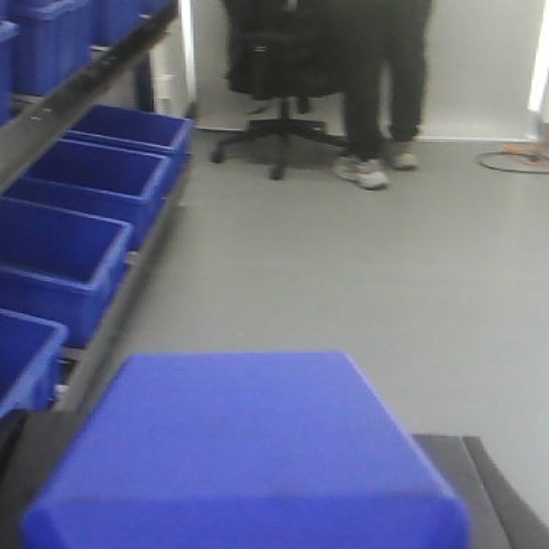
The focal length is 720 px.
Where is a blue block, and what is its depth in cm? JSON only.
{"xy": [240, 518], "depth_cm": 7.0}
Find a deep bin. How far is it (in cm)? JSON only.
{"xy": [46, 262], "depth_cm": 176.9}
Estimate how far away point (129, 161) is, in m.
2.097
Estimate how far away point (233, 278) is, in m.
2.248
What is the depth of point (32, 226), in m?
1.732
